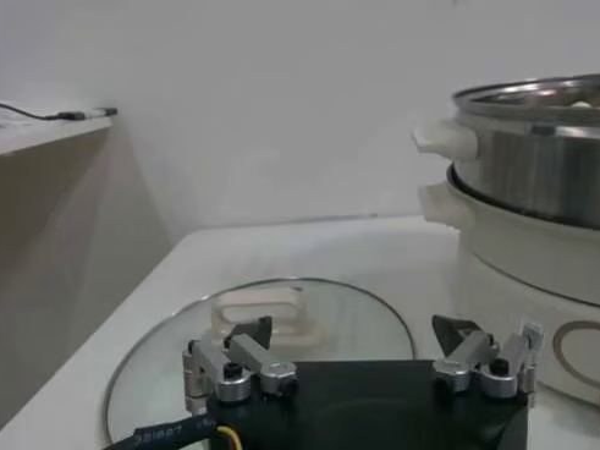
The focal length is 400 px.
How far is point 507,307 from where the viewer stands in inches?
11.95

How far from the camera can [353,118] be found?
62.9 cm

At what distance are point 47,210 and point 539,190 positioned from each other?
0.786 m

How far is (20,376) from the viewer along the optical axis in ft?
2.994

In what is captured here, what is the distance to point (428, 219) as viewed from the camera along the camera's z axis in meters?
0.342

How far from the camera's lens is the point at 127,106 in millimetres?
666

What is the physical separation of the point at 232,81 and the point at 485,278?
482 mm

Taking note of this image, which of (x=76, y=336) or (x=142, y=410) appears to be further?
(x=76, y=336)

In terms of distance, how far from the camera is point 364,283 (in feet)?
1.618

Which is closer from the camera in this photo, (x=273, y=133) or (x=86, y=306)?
(x=273, y=133)

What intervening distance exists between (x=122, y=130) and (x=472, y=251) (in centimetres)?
58.6

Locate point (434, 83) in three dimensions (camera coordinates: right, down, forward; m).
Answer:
(0.204, -0.214, 0.594)

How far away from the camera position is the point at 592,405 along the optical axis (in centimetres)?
28.3

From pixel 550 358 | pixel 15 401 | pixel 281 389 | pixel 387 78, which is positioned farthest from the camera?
pixel 15 401

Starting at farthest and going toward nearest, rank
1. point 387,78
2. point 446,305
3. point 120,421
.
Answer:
1. point 387,78
2. point 446,305
3. point 120,421

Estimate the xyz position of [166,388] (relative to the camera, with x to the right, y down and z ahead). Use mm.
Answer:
(-120, 147, 371)

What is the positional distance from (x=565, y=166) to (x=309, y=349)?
0.267 meters

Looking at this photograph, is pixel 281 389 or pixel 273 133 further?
pixel 273 133

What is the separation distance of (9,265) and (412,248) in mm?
752

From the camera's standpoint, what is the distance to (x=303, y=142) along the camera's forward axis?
2.146ft

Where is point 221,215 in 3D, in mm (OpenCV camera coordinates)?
(-136, -16, 721)

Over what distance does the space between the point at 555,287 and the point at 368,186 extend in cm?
42.3

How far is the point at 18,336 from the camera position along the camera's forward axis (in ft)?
2.851
